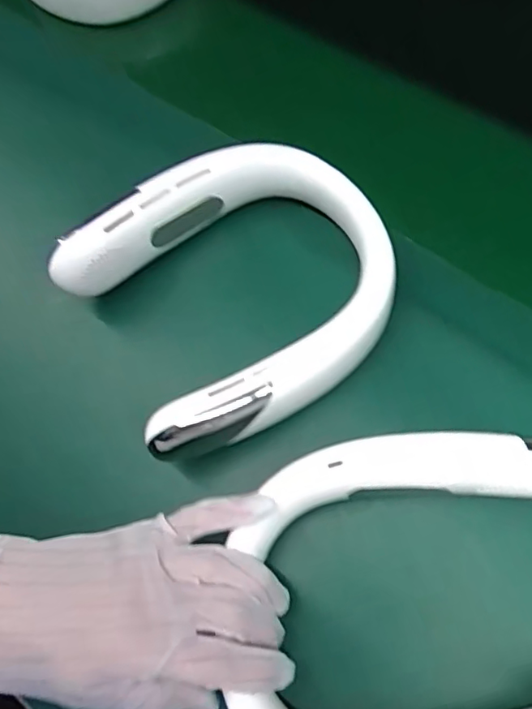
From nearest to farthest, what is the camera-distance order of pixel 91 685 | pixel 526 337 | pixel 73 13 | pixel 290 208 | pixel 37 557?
1. pixel 91 685
2. pixel 37 557
3. pixel 526 337
4. pixel 290 208
5. pixel 73 13

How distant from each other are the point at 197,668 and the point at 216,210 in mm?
302

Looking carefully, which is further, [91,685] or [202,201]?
[202,201]

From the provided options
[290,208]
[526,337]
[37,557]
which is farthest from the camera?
[290,208]

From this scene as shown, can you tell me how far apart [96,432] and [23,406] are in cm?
13.2

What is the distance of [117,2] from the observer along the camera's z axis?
57.1cm

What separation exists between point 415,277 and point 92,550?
281 mm

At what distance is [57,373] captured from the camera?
1042mm

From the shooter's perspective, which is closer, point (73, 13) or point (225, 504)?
point (225, 504)

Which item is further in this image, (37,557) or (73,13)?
(73,13)

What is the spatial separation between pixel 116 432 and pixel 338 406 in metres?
0.770

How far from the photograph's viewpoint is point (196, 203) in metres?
0.411

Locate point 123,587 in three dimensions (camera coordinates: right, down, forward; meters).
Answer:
(-0.070, 0.119, 0.289)

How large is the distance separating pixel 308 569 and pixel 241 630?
0.076 meters

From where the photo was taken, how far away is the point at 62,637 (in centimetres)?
28.0

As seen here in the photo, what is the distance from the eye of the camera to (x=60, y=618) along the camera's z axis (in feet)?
0.935

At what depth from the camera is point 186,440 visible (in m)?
0.339

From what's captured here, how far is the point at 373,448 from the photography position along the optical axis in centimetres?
31.2

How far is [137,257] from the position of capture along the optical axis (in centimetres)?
42.0

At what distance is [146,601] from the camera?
0.283 meters

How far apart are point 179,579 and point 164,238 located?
0.238 m

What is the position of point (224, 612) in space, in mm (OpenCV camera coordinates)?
(-20, 132, 284)

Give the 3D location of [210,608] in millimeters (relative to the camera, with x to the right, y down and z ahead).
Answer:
(-27, 129, 283)
